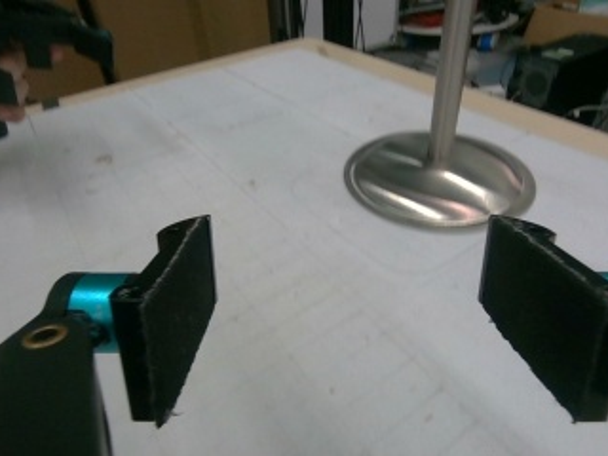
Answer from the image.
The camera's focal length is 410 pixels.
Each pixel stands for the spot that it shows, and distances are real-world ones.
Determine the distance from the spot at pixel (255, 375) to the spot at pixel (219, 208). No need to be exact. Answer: 15 cm
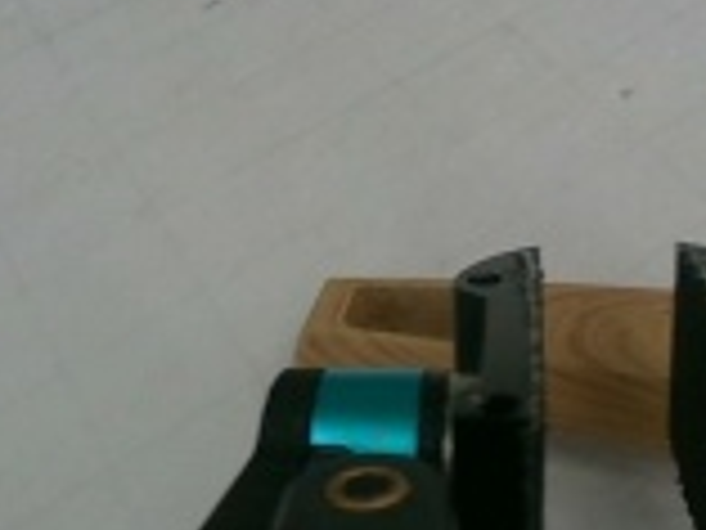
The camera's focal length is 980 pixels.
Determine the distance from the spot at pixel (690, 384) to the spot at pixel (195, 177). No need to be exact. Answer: 11 cm
